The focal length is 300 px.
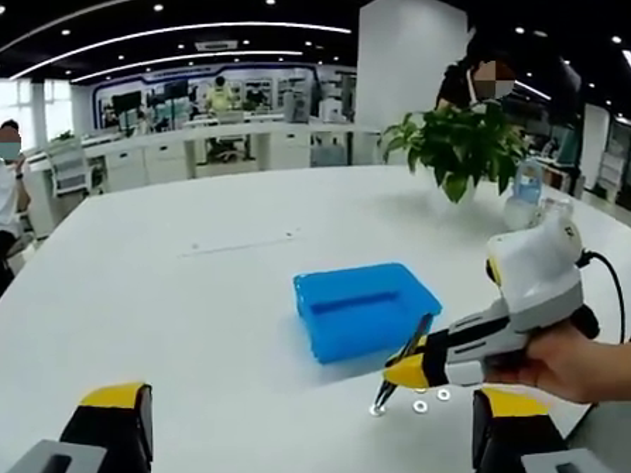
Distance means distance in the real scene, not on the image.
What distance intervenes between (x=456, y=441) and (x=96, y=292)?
571mm

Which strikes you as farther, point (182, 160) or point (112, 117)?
point (112, 117)

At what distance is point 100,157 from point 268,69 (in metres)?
3.66

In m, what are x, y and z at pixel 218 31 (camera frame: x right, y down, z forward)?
(-1.599, -3.383, 3.879)

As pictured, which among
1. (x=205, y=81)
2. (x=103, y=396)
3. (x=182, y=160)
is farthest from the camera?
(x=205, y=81)

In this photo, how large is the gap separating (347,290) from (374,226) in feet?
0.98

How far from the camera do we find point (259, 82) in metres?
4.79

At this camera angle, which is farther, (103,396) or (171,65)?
(171,65)

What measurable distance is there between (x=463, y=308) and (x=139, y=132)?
198.58 inches

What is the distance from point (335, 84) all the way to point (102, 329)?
548.4 centimetres

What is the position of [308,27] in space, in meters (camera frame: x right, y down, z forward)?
(-0.112, -3.251, 3.812)

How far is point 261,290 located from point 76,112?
6.05m

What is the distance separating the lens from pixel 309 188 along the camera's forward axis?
3.047ft

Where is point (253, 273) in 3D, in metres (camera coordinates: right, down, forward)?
(-0.106, 0.062, 0.498)

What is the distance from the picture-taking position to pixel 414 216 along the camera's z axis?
2.461 ft

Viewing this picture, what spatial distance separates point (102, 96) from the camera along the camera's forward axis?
14.043 ft

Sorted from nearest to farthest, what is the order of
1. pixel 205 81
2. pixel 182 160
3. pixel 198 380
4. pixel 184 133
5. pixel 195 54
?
pixel 198 380 → pixel 182 160 → pixel 184 133 → pixel 195 54 → pixel 205 81

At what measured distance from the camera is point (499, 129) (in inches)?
23.67

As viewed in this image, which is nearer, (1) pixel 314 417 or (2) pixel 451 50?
(1) pixel 314 417

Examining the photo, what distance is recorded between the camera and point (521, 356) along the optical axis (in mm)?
181

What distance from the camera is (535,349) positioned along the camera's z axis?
16.3 cm

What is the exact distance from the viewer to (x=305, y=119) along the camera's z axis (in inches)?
121.26

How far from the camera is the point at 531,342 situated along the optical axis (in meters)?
0.17
